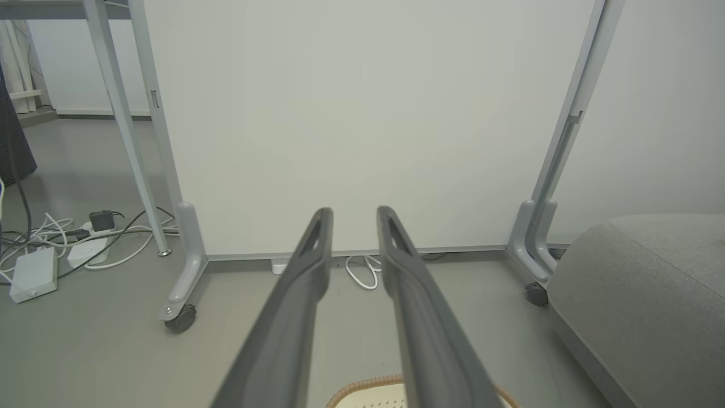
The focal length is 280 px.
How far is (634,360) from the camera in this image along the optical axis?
0.423 metres

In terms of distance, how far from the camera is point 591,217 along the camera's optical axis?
34.53 inches

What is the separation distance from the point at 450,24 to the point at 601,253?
0.553 meters

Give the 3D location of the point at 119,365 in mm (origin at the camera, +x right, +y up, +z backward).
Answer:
(-514, -360, -554)

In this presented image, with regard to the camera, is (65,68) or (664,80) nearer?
(664,80)

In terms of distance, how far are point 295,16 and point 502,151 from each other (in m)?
0.594

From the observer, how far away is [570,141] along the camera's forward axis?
0.747m

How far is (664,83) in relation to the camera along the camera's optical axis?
69.1 cm

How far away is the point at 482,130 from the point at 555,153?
0.808ft

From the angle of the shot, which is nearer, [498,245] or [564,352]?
[564,352]

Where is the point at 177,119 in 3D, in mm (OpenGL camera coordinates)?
(-412, 168, -606)

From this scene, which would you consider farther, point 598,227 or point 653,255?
point 598,227

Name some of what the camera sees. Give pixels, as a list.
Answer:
- power strip (34, 272)

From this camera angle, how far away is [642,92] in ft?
2.295

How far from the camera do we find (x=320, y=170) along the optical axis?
27.50 inches

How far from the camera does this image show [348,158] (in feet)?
2.276

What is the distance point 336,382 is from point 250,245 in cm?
41.6

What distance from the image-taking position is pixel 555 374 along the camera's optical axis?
0.583 m
